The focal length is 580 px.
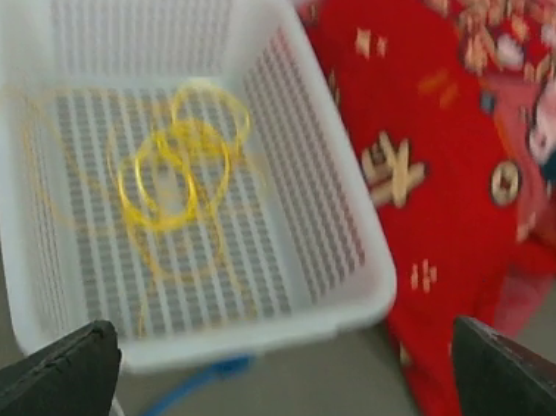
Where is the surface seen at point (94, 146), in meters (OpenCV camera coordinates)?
(-0.167, -0.056, 0.530)

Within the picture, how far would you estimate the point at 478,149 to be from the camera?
49.1 centimetres

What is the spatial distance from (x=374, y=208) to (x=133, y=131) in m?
0.24

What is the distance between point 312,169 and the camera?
0.51m

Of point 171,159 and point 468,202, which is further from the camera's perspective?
point 171,159

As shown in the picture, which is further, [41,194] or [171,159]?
[171,159]

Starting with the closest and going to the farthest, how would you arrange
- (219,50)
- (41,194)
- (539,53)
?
(41,194), (539,53), (219,50)

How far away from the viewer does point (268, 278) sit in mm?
508

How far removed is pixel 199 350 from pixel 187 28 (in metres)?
0.34

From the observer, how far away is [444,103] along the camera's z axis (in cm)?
50.4

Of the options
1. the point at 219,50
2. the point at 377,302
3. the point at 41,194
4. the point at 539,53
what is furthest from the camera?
the point at 219,50

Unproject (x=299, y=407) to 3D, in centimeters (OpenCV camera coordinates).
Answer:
(1.7, 16.4, 45.8)

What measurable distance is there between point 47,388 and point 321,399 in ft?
1.29

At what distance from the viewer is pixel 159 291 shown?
1.550 feet

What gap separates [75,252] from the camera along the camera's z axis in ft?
1.54

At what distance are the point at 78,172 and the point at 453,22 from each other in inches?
14.25

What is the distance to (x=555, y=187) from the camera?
0.52 meters

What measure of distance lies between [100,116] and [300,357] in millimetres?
291

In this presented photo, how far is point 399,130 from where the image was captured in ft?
1.69

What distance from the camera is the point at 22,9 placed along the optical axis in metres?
0.49

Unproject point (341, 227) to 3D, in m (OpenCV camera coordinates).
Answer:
(0.052, 0.016, 0.470)

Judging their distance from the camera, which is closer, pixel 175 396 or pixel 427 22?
pixel 175 396

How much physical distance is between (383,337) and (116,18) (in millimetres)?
377
